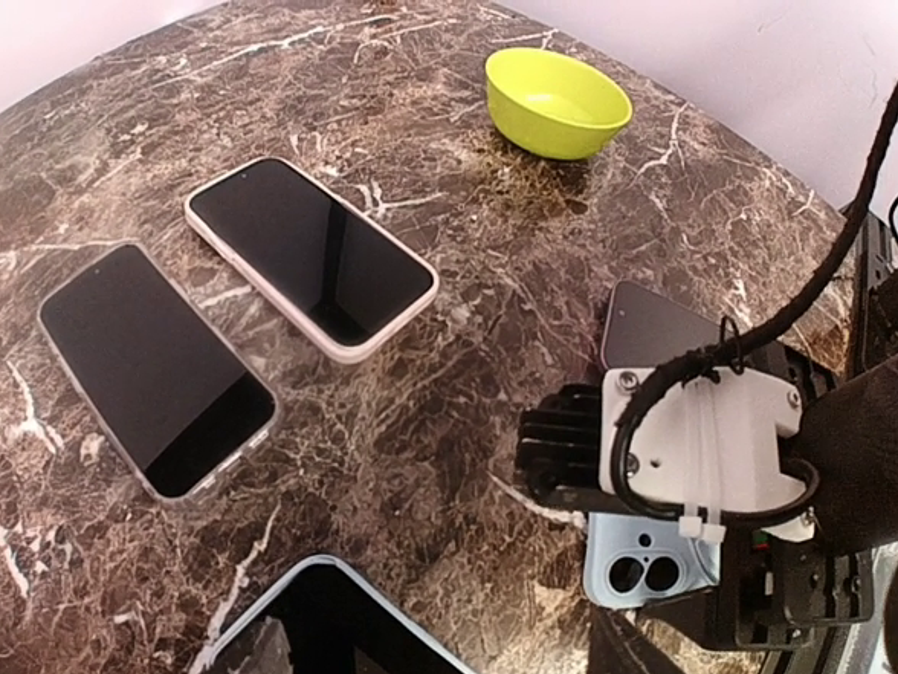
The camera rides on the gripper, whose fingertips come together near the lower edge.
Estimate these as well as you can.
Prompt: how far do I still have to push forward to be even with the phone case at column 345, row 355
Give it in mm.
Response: 166

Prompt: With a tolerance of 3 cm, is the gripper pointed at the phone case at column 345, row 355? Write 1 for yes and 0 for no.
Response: 0

